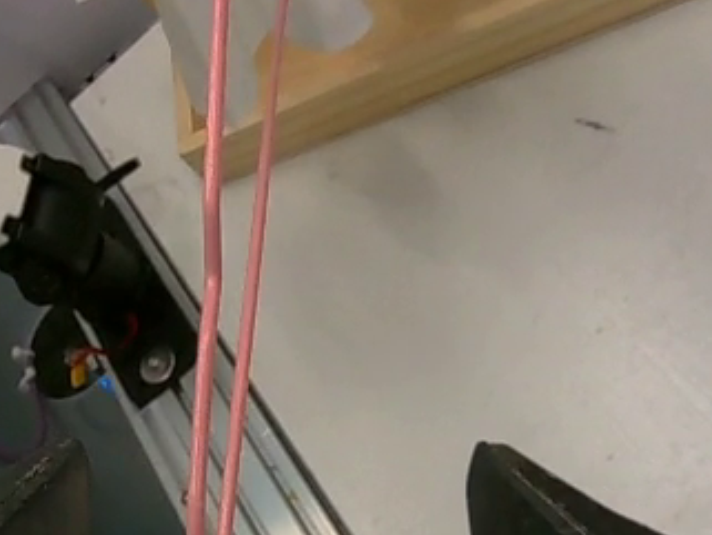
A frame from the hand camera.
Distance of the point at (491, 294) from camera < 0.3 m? nope
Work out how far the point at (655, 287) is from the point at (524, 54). 0.197 m
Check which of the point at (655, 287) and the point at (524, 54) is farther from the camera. the point at (524, 54)
